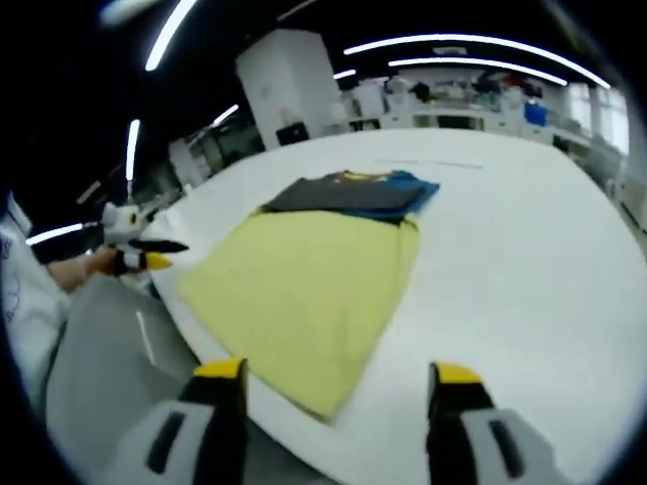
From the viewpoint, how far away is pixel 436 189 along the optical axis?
33.2cm

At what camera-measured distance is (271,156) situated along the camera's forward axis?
130.5cm

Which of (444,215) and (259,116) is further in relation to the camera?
(259,116)

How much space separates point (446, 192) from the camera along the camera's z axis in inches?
12.63

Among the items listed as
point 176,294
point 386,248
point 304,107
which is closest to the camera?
point 386,248

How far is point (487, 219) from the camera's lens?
0.236 m

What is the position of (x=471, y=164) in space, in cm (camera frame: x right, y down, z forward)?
(34.9, -19.9, 40.4)

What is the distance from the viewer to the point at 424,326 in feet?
0.503

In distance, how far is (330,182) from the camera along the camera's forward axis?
47.6 cm

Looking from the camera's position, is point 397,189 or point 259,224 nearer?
point 397,189

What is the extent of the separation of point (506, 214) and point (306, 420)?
1.157 ft

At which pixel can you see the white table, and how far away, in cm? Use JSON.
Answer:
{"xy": [508, 254], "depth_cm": 17.8}

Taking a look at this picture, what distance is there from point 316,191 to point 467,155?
0.431 metres

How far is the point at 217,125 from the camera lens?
462.5 cm

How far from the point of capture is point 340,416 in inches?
4.48

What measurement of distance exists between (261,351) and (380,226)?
214 millimetres

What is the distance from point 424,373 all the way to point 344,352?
67 mm

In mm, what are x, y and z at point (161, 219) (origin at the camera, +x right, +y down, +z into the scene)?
(-844, -143, 883)

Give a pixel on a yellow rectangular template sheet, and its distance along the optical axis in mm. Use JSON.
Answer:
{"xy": [303, 290], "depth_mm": 231}
